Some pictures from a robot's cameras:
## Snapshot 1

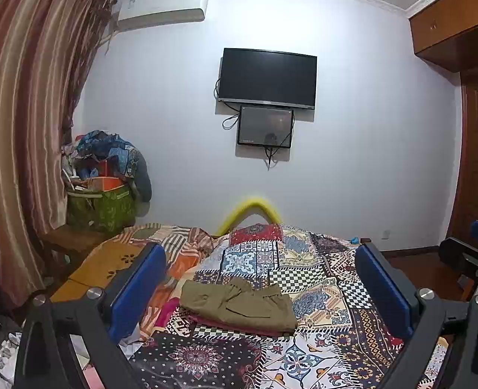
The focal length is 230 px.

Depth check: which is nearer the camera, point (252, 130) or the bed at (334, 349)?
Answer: The bed at (334, 349)
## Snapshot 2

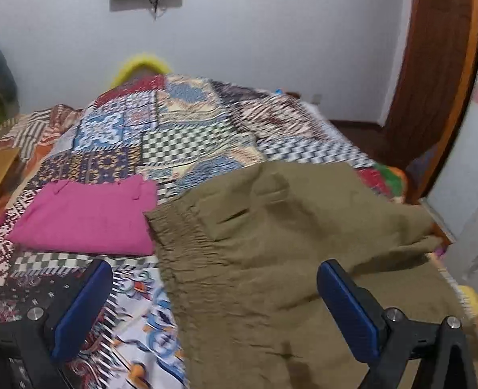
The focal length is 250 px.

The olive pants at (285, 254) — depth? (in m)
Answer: ~0.26 m
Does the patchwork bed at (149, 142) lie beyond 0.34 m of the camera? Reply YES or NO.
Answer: YES
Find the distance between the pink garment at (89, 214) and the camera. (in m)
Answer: ~0.32 m
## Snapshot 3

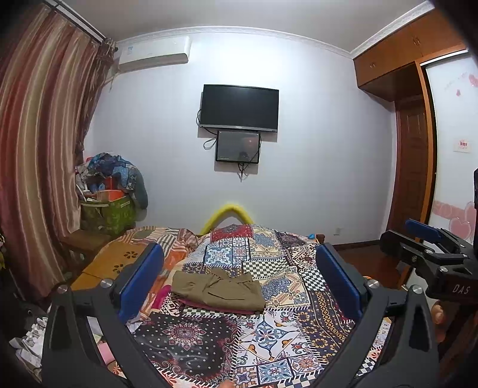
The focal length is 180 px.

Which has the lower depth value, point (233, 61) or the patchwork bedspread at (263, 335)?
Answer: The patchwork bedspread at (263, 335)
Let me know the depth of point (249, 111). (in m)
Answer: ~1.60 m
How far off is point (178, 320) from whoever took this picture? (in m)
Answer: ~0.39 m
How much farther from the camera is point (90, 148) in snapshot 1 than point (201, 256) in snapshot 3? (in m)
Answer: 0.65 m
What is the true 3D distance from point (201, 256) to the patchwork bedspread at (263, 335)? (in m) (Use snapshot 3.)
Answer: ~0.54 m
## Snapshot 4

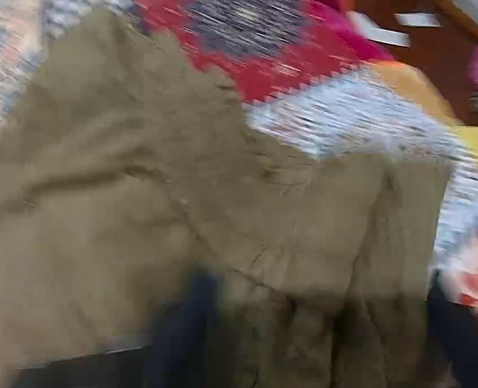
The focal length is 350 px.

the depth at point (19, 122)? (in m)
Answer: ~0.22 m
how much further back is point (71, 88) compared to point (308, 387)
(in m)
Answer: ~0.08 m
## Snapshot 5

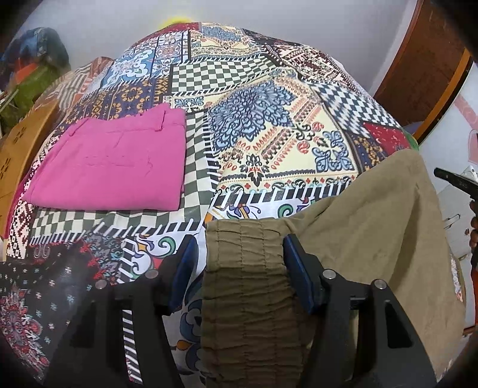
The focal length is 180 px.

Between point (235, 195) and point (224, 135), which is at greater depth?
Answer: Point (224, 135)
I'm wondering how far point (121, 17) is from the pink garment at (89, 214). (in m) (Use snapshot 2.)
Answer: ~1.30 m
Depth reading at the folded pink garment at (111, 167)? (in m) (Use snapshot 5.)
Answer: ~0.16 m
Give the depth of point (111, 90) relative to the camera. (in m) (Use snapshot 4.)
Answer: ~0.20 m
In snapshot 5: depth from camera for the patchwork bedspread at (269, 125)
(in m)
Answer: ~0.18 m
